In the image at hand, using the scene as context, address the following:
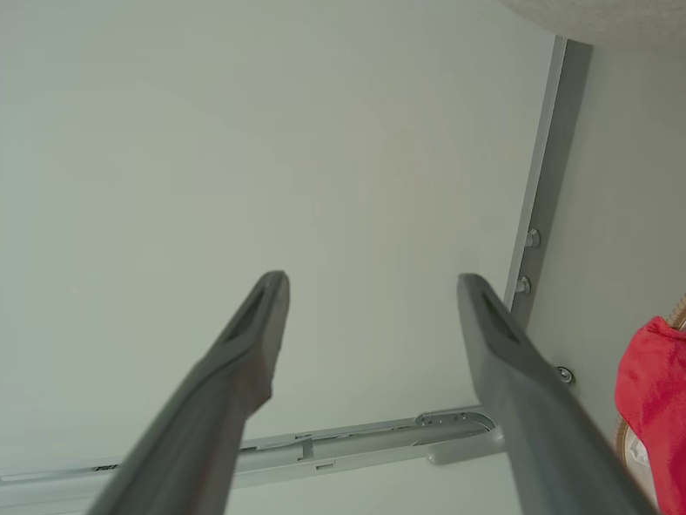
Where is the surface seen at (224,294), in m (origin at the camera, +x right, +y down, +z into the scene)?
(-0.204, 0.065, 0.744)

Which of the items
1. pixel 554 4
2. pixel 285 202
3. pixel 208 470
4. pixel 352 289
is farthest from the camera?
pixel 352 289

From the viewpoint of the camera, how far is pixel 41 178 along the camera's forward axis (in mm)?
616

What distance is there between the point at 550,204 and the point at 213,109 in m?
0.60

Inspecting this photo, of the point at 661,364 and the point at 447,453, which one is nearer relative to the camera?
the point at 661,364

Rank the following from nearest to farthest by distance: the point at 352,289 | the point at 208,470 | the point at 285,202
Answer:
the point at 208,470, the point at 285,202, the point at 352,289

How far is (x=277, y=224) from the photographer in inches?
27.36

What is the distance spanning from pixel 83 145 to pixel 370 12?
43.9 centimetres

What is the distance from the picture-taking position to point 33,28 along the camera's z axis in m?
0.53

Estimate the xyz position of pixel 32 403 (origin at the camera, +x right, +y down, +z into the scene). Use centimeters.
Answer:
(-57.5, 27.0, 79.8)

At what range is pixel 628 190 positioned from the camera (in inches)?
23.21

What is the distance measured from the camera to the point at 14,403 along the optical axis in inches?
31.18

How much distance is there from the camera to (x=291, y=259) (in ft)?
2.39

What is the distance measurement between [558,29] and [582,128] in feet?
1.46

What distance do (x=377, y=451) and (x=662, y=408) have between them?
578 millimetres

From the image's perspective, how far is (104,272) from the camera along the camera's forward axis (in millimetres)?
697

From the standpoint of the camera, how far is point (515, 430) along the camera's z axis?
0.244 feet

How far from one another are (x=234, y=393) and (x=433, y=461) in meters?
0.84

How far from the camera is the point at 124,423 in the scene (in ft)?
2.80

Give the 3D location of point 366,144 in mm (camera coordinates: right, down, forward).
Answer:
(37, -173, 649)

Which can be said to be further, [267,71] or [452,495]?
[452,495]

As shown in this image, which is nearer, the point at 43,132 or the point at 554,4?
the point at 554,4

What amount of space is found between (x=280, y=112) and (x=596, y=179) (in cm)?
49.9
